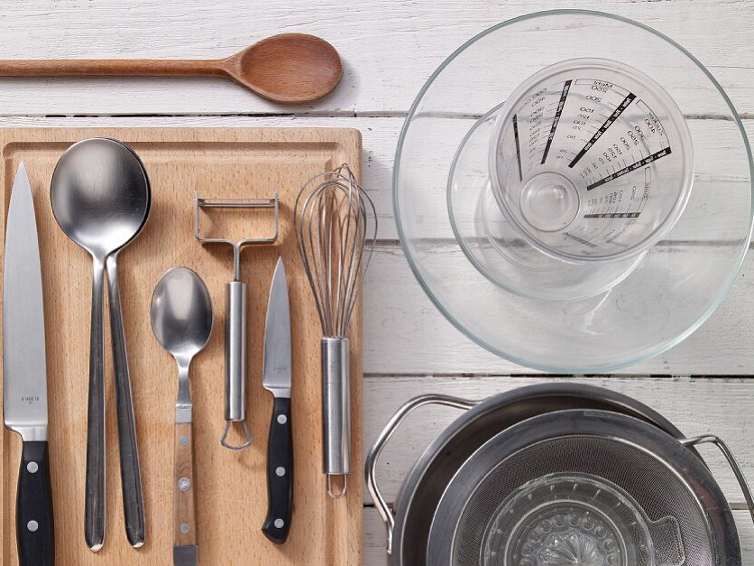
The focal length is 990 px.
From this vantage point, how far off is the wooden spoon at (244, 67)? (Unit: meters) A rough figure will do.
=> About 0.69 m
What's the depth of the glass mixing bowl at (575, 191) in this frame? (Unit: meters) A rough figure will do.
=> About 0.63 m
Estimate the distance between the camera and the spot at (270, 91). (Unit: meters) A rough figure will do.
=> About 0.69 m
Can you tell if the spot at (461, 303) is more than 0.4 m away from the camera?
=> Yes
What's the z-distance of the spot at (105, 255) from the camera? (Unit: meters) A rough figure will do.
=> About 0.67 m
